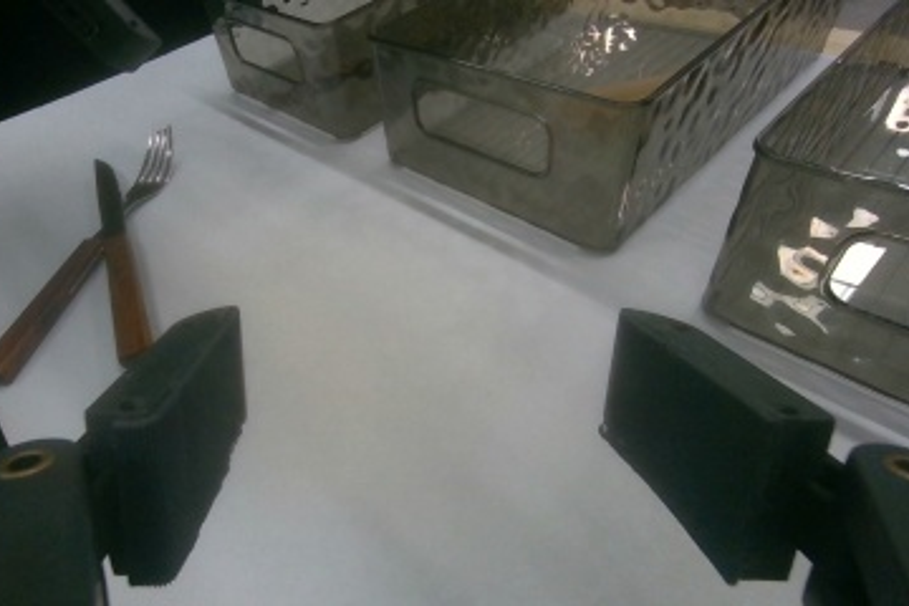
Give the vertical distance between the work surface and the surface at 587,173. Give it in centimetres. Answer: 4.2 centimeters
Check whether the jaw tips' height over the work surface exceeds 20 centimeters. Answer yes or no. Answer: No
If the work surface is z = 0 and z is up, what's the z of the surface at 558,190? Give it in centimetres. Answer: 2.9 centimeters
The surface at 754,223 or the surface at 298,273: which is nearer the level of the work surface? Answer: The surface at 298,273
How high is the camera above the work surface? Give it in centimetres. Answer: 18.3 centimeters
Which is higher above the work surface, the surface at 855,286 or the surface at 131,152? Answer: The surface at 855,286
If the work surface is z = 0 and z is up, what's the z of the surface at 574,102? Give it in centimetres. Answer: 7.3 centimeters
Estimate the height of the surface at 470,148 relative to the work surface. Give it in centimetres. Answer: 3.3 centimeters
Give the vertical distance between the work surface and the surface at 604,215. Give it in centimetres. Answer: 2.4 centimeters
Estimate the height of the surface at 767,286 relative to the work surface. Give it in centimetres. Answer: 2.9 centimeters
